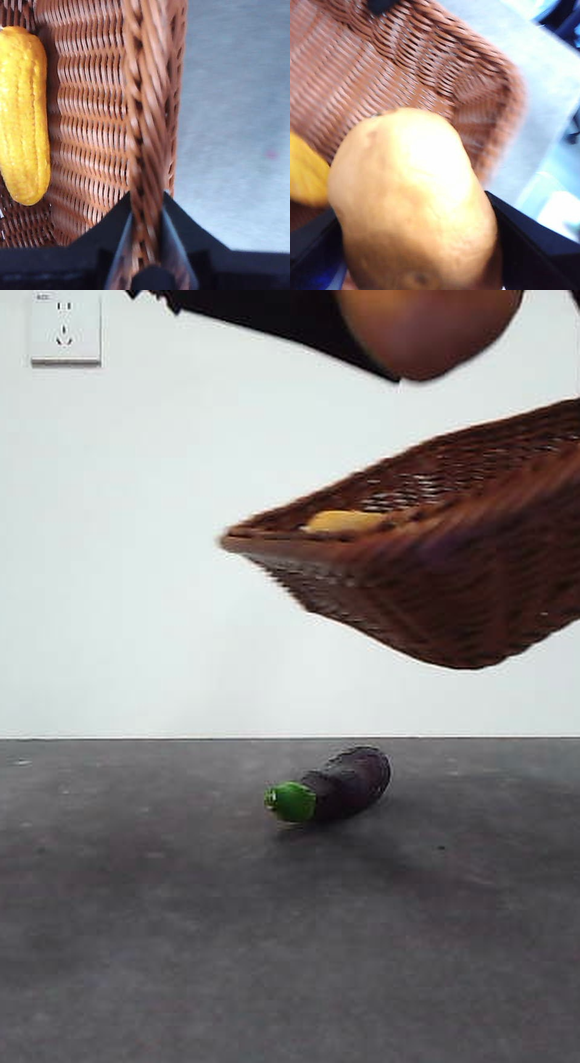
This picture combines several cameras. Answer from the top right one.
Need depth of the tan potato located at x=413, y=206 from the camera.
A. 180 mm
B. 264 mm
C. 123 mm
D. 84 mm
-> D. 84 mm
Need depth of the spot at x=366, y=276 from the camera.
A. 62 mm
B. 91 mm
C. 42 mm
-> B. 91 mm
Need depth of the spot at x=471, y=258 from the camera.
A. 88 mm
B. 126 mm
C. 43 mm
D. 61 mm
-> A. 88 mm
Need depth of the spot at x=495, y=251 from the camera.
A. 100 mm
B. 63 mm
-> A. 100 mm
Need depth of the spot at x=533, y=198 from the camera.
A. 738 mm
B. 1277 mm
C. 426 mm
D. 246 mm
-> C. 426 mm
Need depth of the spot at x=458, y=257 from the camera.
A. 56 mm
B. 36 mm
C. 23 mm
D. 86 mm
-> D. 86 mm
